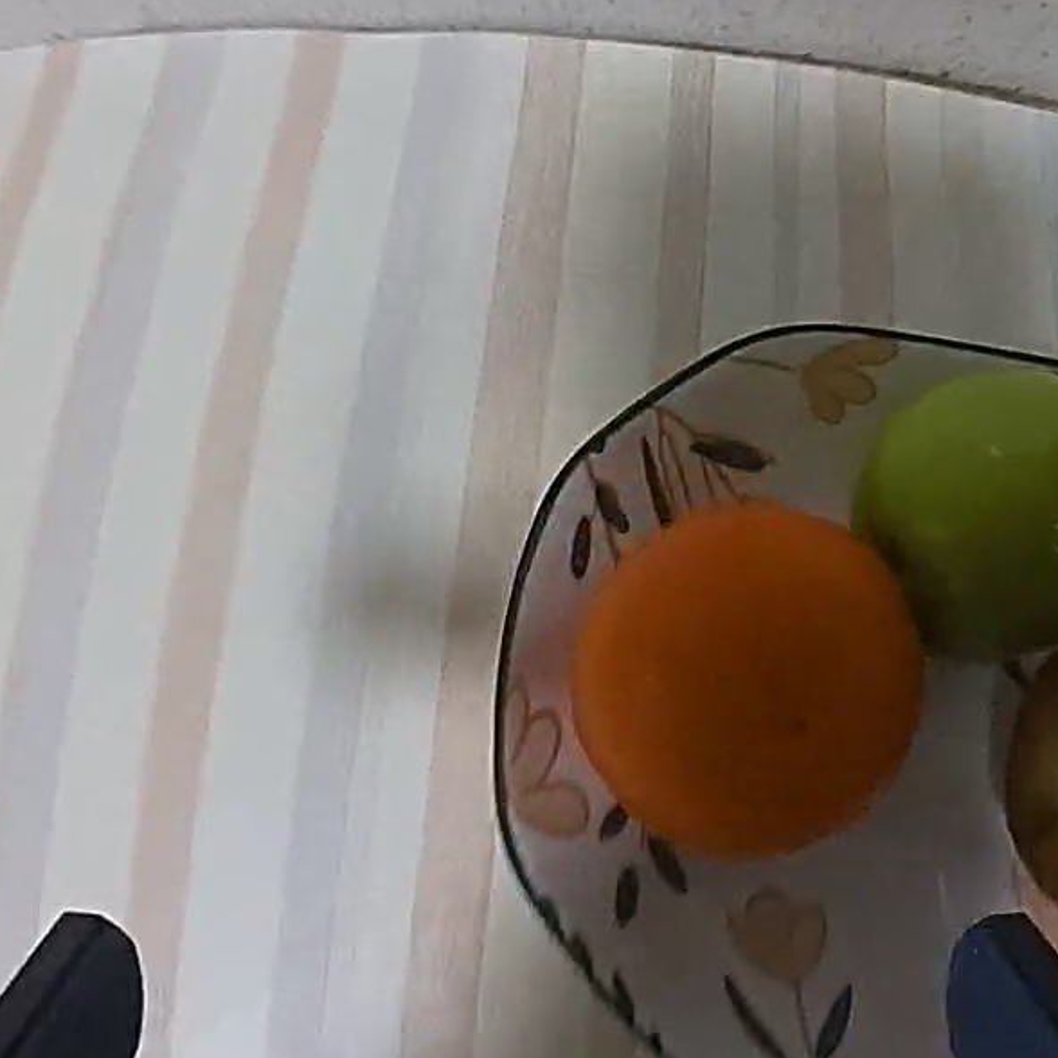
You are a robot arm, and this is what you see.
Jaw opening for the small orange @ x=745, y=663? 2.3 inches
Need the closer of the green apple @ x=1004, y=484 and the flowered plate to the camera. The green apple
